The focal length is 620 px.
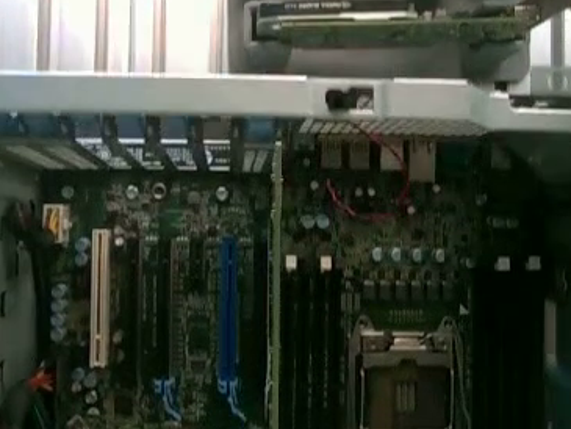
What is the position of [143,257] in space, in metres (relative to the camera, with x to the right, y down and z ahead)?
(-0.092, 0.028, 0.393)

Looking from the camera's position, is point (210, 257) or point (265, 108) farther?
point (210, 257)

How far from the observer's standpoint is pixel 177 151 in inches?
12.71

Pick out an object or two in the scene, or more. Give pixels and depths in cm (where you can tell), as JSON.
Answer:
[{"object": "processor socket", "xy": [401, 393], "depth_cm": 40.0}, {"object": "ram", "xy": [277, 306]}]

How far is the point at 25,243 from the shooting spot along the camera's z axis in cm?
33.3

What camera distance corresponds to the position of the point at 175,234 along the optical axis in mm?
397

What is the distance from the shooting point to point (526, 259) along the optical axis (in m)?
0.410

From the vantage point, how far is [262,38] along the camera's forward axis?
1.260 ft

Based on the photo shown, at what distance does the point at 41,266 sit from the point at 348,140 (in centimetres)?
20.8

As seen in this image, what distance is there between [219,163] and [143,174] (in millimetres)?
61

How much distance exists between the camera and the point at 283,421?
39.3cm

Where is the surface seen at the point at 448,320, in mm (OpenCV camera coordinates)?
(106, 69, 408)

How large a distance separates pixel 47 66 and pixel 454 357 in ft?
1.096

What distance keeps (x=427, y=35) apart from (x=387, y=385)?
21.9 cm

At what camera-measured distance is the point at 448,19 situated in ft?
1.165

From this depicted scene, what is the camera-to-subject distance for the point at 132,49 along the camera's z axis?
41.8cm

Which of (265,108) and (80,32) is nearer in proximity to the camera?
(265,108)

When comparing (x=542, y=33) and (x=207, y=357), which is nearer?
(x=207, y=357)
